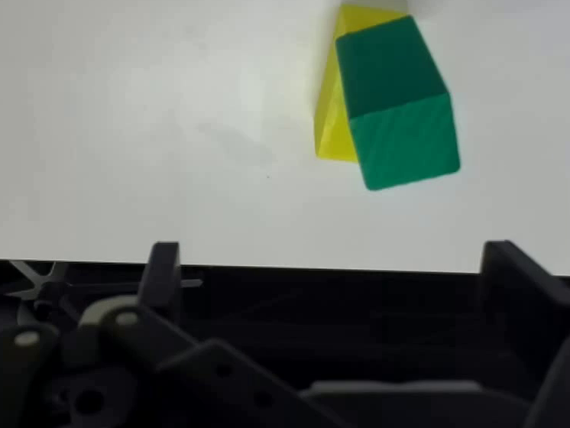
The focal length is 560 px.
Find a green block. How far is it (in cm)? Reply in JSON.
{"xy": [397, 98], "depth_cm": 16.6}
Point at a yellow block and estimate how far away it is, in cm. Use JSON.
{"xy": [357, 17], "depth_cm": 22.6}
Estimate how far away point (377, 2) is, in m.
0.23
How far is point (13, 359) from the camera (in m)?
0.10
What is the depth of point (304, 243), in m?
0.32
